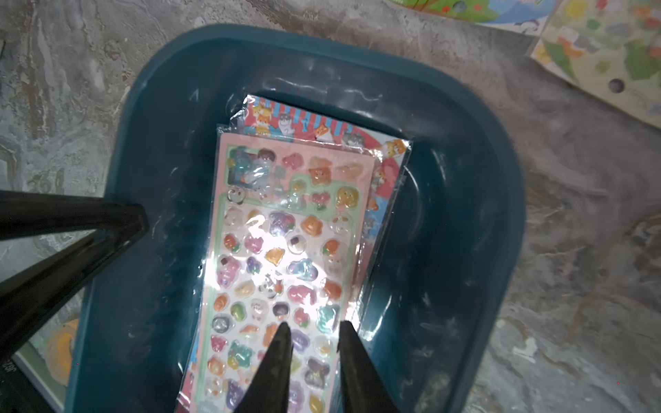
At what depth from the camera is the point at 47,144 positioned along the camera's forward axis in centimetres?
22.6

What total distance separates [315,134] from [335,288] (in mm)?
84

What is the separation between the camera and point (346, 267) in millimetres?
134

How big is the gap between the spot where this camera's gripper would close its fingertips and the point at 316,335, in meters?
0.050

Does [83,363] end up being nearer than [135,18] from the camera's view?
Yes

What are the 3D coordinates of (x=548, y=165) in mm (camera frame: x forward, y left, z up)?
(137, -136, 22)

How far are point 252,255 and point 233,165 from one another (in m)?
0.052

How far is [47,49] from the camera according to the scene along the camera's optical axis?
0.231 metres

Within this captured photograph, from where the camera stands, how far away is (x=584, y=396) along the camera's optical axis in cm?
13.0

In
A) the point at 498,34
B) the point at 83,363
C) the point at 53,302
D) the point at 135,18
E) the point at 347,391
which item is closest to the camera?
the point at 347,391

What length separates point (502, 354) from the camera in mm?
139

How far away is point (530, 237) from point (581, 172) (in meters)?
0.044

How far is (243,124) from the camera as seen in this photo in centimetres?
13.8

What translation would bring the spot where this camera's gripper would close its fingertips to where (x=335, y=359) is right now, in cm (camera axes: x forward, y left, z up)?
(4.2, -1.0, -3.6)

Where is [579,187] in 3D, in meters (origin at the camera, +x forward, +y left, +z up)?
(0.133, -0.151, 0.009)

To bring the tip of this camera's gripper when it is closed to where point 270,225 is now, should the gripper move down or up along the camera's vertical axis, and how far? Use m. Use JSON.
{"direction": "up", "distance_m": 0.039}

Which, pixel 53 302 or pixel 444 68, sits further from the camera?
pixel 444 68

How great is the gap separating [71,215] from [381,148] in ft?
0.476

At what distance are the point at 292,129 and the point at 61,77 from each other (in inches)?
10.47

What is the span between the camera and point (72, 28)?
0.225m

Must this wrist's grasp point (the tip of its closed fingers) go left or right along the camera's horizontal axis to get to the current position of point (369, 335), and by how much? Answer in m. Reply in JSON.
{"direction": "right", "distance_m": 0.033}

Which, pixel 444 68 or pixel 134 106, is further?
pixel 444 68

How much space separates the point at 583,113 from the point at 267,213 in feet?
0.629

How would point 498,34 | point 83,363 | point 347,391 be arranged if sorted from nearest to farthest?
point 347,391 → point 83,363 → point 498,34

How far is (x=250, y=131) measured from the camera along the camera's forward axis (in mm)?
138

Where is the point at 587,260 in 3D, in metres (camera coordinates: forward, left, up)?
(0.132, -0.153, -0.030)

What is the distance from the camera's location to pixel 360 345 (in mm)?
79
